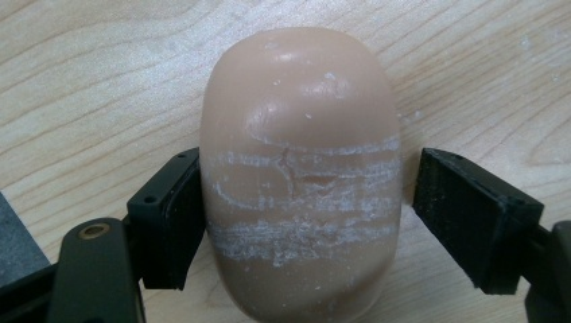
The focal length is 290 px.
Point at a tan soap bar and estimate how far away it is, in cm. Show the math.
Pixel: (300, 144)
Edges: (202, 174), (400, 174)
Span in the image = 400 - 202 = 198 px
Physical span ~ 4.8 cm
Distance from the camera = focal length * physical span / span in the image = 290 * 4.8 / 198 = 7.0 cm
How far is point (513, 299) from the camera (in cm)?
10.9
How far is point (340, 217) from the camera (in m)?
0.069
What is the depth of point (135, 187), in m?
0.106
